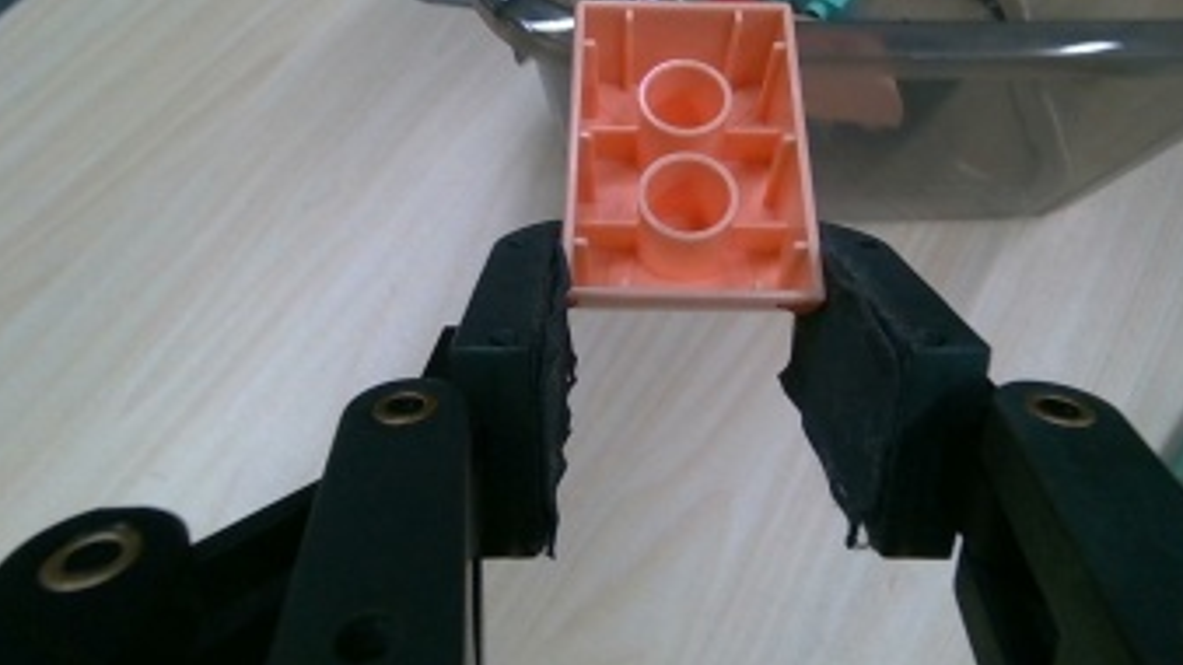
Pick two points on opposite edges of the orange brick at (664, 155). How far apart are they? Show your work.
Real size ≈ 3.2 cm
Edges: (572, 155), (806, 155)
Size in the image = 806 - 572 = 234 px
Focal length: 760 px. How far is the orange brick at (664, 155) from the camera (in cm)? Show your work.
Distance from the camera = focal length * real size / size in the image = 760 * 3.2 / 234 = 10.4 cm
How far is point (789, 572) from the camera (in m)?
0.243
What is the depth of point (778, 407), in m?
0.263
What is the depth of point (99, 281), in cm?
27.9
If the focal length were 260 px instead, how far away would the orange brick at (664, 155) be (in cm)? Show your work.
Distance from the camera = focal length * real size / size in the image = 260 * 3.2 / 234 = 3.6 cm
